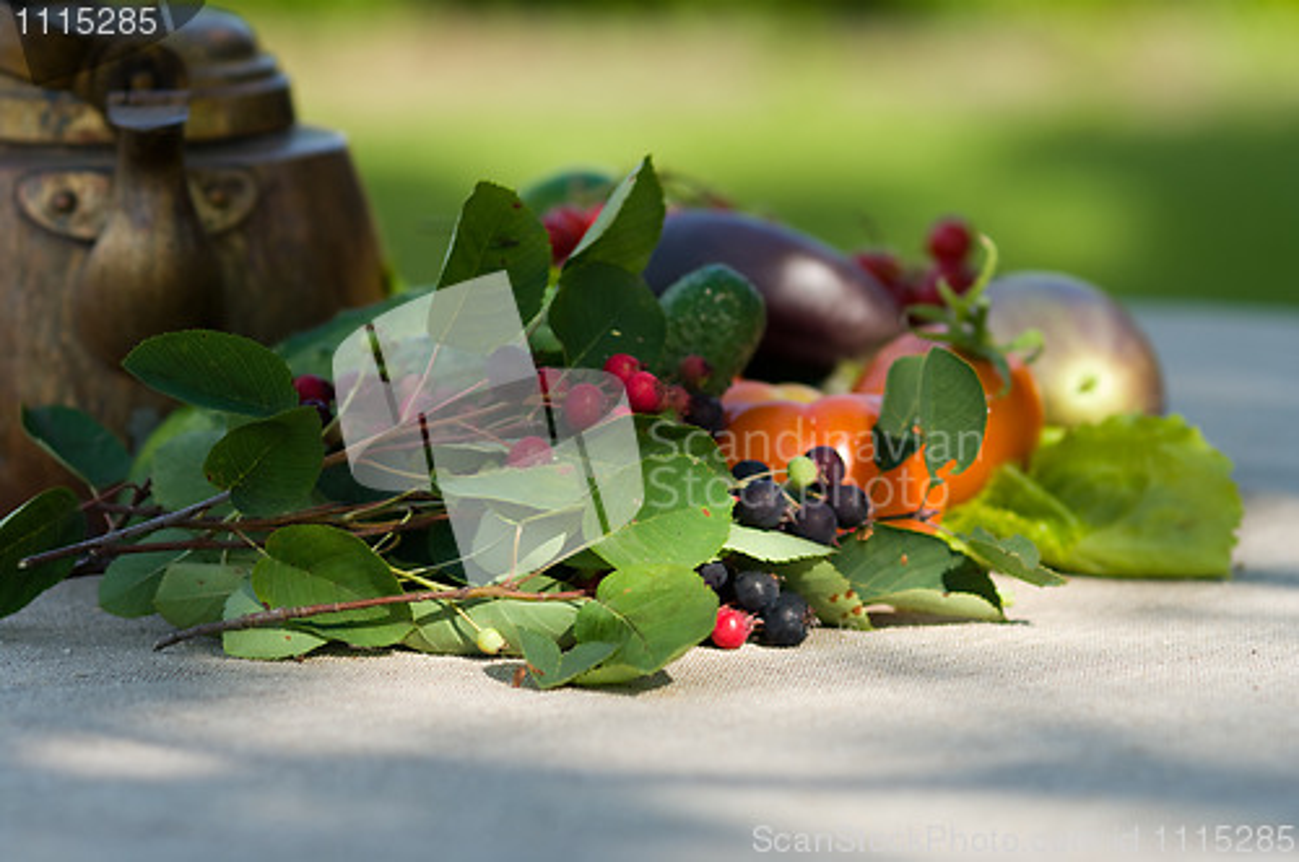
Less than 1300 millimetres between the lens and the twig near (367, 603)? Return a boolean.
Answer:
True
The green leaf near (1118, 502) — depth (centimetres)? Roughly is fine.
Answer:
It's about 91 centimetres away.
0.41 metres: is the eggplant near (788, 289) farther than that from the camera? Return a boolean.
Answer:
True
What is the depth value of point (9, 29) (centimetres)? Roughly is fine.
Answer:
The camera is 90 centimetres from point (9, 29).
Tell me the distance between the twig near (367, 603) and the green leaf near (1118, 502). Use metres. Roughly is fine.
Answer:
I get 0.31 metres.
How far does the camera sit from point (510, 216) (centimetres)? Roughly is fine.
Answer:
Estimated at 78 centimetres.
